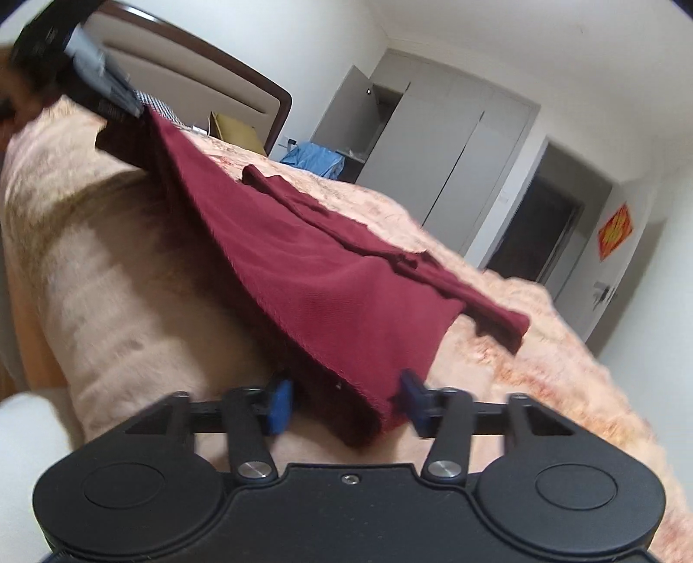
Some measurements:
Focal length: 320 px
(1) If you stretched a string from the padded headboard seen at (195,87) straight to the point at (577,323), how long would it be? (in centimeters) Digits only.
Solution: 304
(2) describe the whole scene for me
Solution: a dark red piece of clothing or cloth is spread on a bed with a peach patterned cover, and the black gripper in front is at its near edge while another dark gripper seems to hold a corner at the upper left. behind it are a padded headboard, a yellowish cushion and a tall grey wardrobe. on the right there's an open white door with a red diamond-shaped decoration on it.
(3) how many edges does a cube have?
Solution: 12 edges
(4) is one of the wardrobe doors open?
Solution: yes, one is open
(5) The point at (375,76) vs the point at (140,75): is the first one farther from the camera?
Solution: Yes
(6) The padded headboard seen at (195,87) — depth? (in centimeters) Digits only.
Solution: 142
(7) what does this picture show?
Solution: a dark red cloth item being handled by black grippers on a bed in a bedroom.
